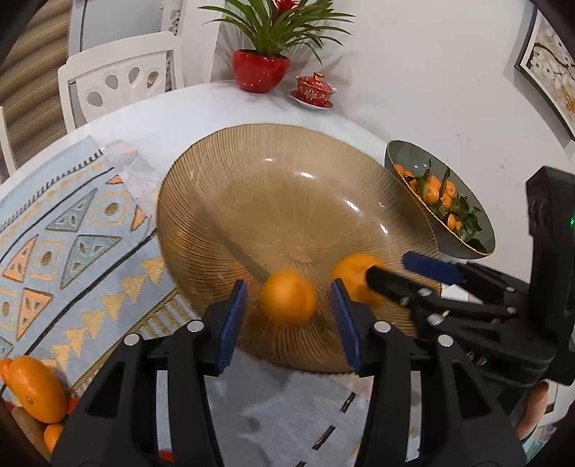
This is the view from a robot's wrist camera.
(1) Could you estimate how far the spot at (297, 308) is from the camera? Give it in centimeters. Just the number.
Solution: 14.8
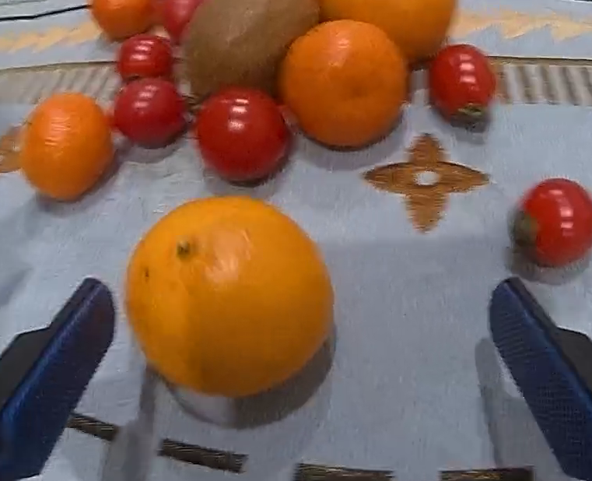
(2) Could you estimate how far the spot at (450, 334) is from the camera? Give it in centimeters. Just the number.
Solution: 13.8
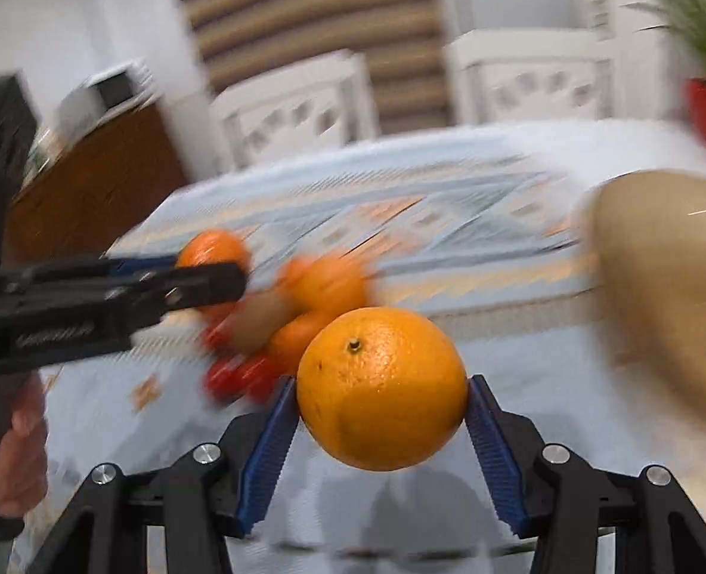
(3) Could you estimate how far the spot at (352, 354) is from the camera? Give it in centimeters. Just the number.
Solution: 10.3
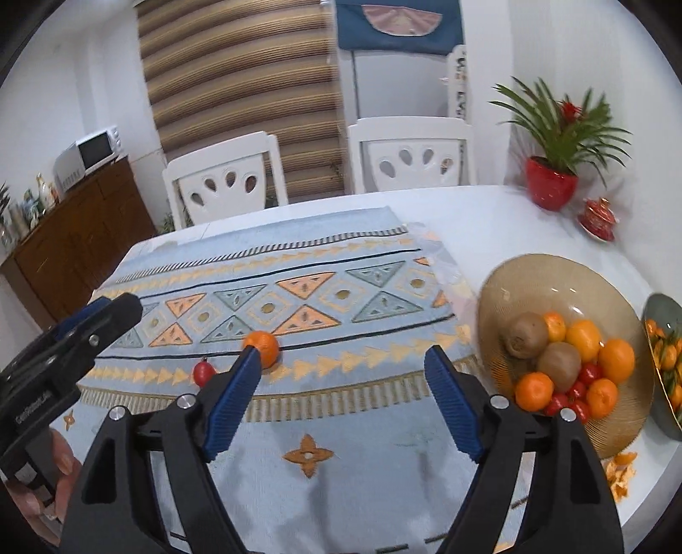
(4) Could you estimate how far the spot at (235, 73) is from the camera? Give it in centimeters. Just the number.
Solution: 117.2
